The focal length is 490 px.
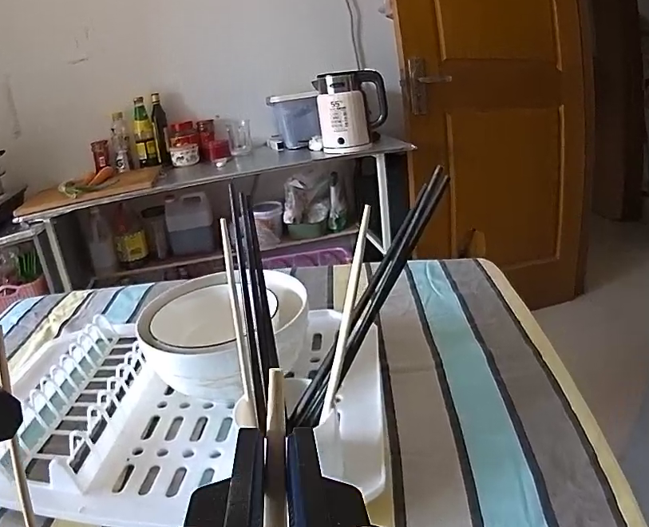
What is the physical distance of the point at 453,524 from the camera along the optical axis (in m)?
0.28

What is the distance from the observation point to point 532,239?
1.79 m

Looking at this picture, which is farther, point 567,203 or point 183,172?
point 567,203

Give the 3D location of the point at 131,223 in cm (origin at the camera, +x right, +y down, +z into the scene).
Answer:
(-66.7, -14.9, 162.3)

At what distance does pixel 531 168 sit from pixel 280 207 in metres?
0.93

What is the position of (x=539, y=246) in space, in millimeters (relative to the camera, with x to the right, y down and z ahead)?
(842, -84, 1804)

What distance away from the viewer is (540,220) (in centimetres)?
176.4

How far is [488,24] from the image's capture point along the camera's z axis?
57.05 inches

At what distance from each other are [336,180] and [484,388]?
1.42m

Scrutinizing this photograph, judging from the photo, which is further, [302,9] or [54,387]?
[302,9]

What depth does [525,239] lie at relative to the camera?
177.7 cm

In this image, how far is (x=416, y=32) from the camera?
141.0 centimetres

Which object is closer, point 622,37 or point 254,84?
point 254,84

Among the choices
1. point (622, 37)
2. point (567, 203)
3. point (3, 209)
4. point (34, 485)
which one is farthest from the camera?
point (622, 37)

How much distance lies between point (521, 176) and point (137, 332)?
1598 mm

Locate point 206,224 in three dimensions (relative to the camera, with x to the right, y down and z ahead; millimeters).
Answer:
(-407, -139, 1677)

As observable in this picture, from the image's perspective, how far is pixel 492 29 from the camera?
1458 millimetres

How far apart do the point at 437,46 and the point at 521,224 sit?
2.364 feet

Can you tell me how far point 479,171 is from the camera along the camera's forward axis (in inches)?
63.97

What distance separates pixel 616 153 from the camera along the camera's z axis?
2674 mm

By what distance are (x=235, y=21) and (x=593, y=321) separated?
177.7 cm

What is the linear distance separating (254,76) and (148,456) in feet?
5.17

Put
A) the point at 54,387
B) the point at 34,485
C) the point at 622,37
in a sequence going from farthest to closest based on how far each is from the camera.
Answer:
the point at 622,37 → the point at 54,387 → the point at 34,485
